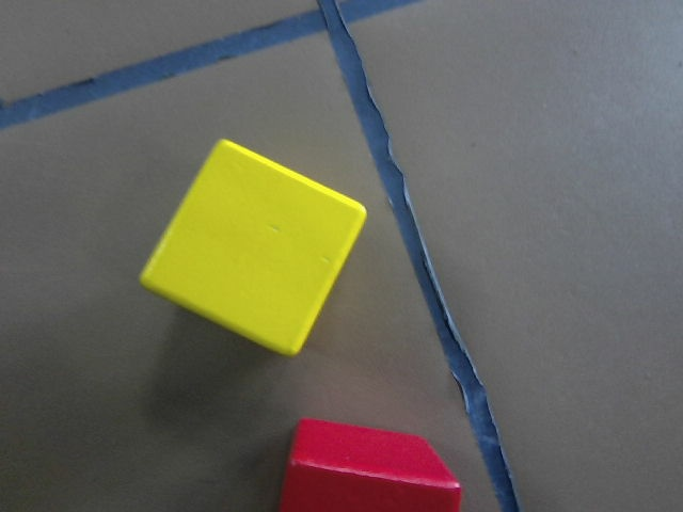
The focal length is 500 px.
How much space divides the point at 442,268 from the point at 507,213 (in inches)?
1.36

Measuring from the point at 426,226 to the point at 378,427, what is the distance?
0.261ft

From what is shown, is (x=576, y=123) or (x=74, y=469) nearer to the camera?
(x=74, y=469)

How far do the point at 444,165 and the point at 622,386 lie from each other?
11.1 cm

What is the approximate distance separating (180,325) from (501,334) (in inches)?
4.85

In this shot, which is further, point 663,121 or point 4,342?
point 663,121

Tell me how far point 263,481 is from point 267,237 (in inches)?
3.85

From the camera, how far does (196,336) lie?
0.616 feet

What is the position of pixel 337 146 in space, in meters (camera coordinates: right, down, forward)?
(-0.002, -0.045, 0.198)

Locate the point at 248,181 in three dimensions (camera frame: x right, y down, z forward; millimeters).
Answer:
(-27, -22, 144)

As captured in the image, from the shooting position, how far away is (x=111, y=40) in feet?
0.649

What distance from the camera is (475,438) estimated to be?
0.189m

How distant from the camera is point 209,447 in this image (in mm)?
184

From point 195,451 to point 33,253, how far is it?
3.81 inches

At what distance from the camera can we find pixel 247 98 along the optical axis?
0.649 feet

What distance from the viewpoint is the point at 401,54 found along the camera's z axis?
0.203 metres

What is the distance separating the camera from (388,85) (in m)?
0.202

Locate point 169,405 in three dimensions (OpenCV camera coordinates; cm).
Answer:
(-6.4, 5.5, 18.5)

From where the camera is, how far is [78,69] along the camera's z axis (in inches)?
7.71

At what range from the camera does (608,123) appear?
0.205m
